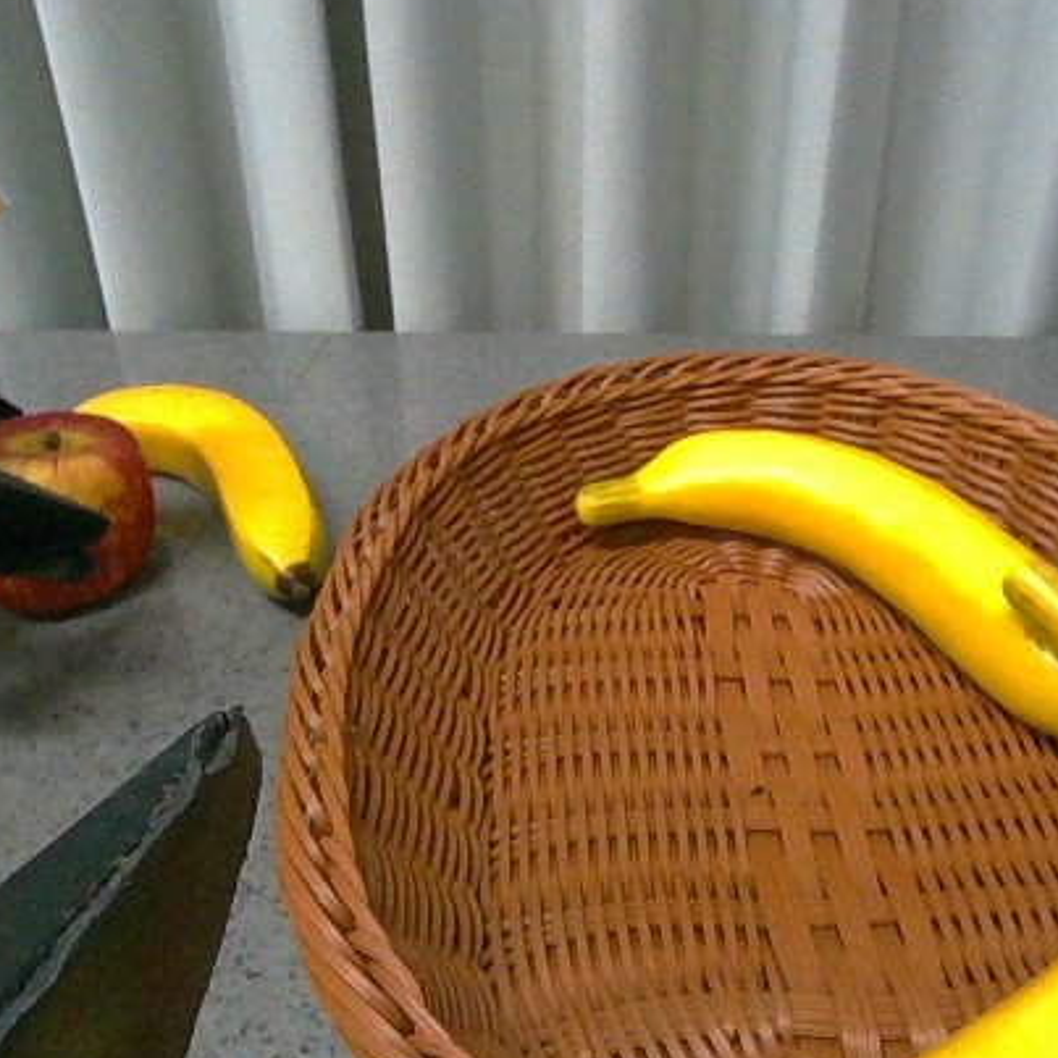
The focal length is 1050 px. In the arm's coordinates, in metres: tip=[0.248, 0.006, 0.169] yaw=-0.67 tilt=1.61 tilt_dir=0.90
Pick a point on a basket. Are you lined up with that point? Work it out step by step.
Basket: pixel (305, 720)
Where the gripper would land if lowered straight down: below the image
Error right in the image ≈ -0.071 m
Error up in the image ≈ 0.110 m
Image right, in the arm's axes = (cos(yaw), sin(yaw)) = (cos(-0.67), sin(-0.67)) = (0.784, -0.621)
Image up, in the arm's axes = (-sin(yaw), cos(yaw)) = (0.621, 0.784)
Move = error right · image right + error up · image up = -0.071 · (0.784, -0.621) + 0.110 · (0.621, 0.784) = (0.013, 0.130) m
Target = tip + move = (0.248, 0.006) + (0.013, 0.130) = (0.261, 0.136) m
Length of the move = √(0.013² + 0.130²) = 0.131 m
Lined up (within 0.02 m)? 0.131 ≥ 0.02, so no
